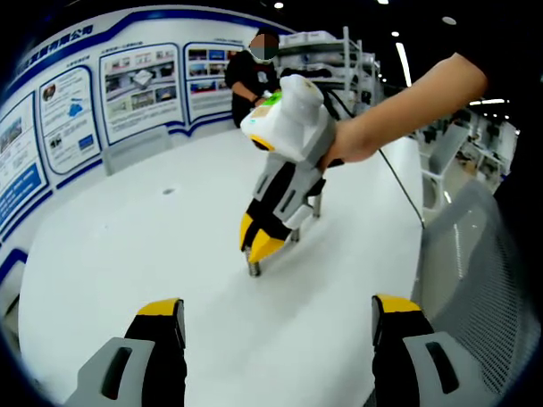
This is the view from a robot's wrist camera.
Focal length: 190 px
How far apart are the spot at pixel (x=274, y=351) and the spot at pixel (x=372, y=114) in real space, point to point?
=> Around 28.7 cm.
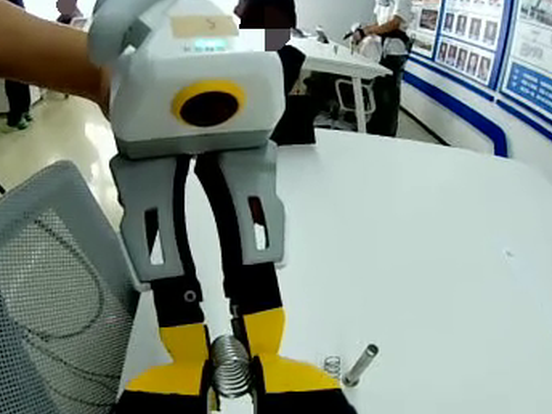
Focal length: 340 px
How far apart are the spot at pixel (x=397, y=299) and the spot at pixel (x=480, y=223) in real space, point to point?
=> Around 32.2 cm.
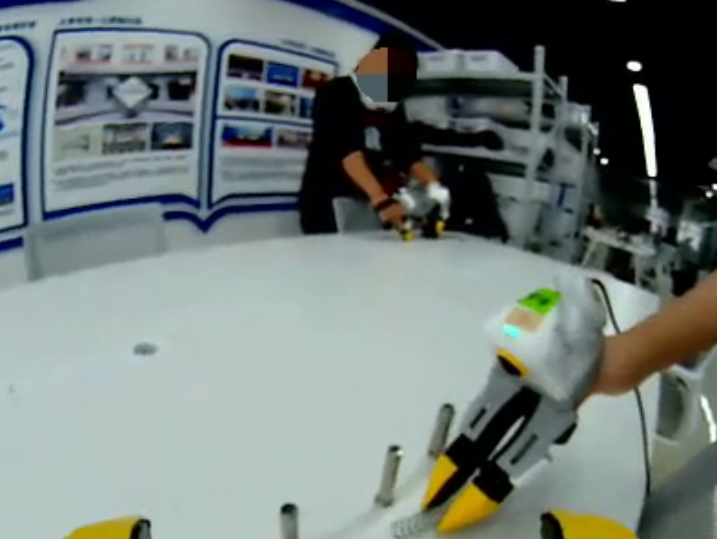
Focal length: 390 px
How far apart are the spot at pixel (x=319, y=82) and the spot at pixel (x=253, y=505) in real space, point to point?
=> Around 284.6 cm.
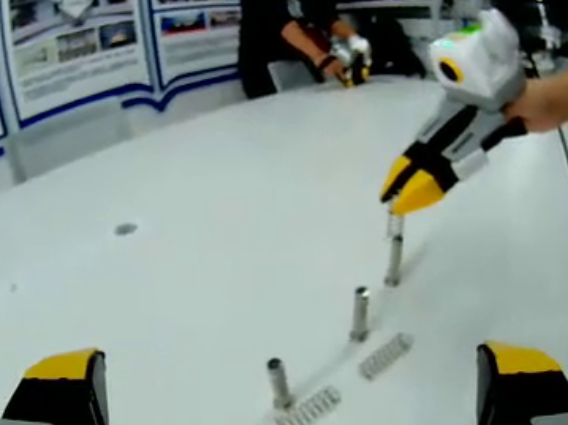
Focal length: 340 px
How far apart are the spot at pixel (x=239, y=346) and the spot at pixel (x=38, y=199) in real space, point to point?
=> Around 67.4 cm.
